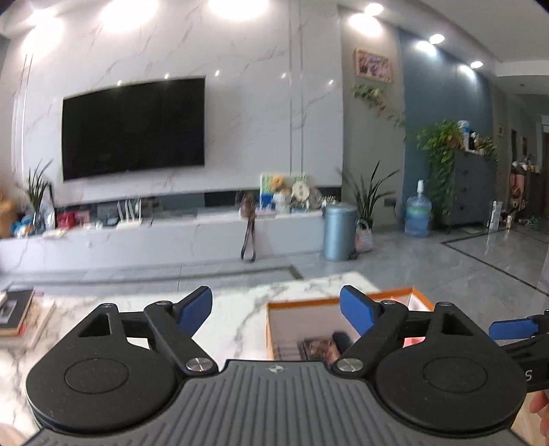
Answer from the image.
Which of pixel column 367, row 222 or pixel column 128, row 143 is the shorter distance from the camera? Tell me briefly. Should be pixel column 128, row 143.
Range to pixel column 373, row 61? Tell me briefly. Somewhere near 2.01 m.
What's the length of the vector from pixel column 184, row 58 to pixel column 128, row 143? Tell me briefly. Looks like 0.81 m.
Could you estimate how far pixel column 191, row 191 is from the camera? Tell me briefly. Roughly 1.94 m from the viewpoint.
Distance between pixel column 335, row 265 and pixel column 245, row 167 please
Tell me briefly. Best guess: 1.02 m.
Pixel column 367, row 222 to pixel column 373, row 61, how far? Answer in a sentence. The distance is about 1.62 m.
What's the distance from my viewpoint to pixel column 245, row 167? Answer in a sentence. Pixel column 245, row 167 sits about 1.98 m away.
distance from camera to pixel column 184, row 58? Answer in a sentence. I'd estimate 1.59 m.
